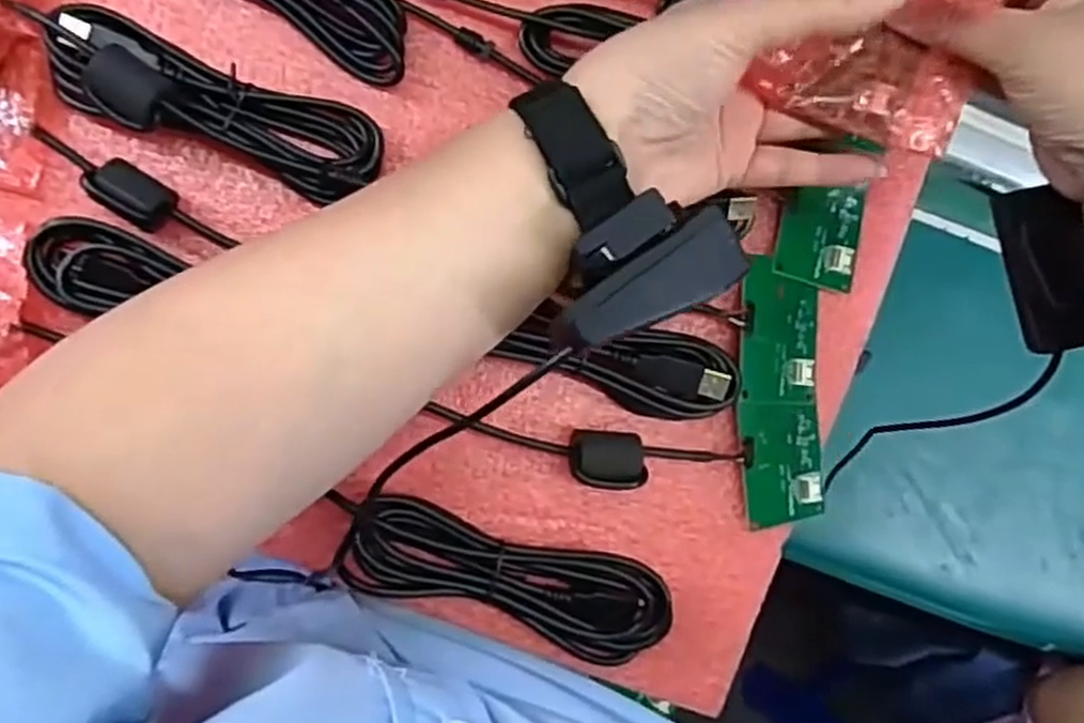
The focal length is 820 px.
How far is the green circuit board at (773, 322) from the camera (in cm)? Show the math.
Opposite edges: (768, 257), (762, 403)
True size: about 7.0 cm
Size in pixels = sqrt((768 - 762)^2 + (403 - 257)^2) = 146 px
Distance = focal length * true size / size in pixels = 820 * 7.0 / 146 = 39.3 cm
